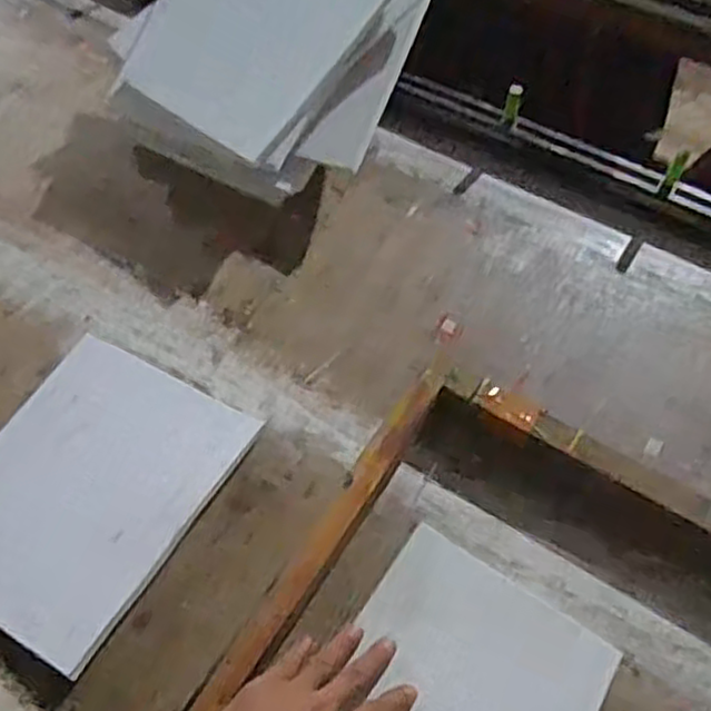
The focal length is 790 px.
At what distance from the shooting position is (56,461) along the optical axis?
720 millimetres

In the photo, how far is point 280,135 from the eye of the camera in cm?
78.7

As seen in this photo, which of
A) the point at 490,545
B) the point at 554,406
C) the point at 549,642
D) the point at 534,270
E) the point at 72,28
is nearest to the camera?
the point at 549,642

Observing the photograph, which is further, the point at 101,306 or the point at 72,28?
the point at 72,28

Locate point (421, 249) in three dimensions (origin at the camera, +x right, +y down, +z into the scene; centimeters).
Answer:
(6.9, -11.3, 85.6)

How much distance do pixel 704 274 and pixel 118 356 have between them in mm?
601

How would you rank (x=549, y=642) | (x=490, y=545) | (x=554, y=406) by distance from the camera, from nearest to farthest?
(x=549, y=642), (x=490, y=545), (x=554, y=406)

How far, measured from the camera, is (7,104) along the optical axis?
3.036ft

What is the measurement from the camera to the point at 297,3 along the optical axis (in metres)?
0.819

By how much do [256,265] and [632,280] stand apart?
15.36 inches

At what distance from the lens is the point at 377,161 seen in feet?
2.981

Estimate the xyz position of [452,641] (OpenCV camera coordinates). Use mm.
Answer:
(77, 228, 632)

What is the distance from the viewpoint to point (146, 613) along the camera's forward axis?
2.162 feet

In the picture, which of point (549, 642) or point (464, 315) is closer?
point (549, 642)

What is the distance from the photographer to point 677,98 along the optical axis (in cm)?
207.9

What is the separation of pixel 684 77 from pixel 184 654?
197.4 cm

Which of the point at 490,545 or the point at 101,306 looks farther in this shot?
the point at 101,306

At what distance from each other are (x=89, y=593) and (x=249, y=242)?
0.393 metres

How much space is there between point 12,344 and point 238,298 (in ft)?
0.754

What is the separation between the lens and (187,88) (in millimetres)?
819

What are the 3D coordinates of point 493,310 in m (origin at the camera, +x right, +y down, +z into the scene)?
(0.139, -0.045, 0.817)

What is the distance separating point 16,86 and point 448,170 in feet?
1.722

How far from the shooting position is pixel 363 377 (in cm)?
78.0
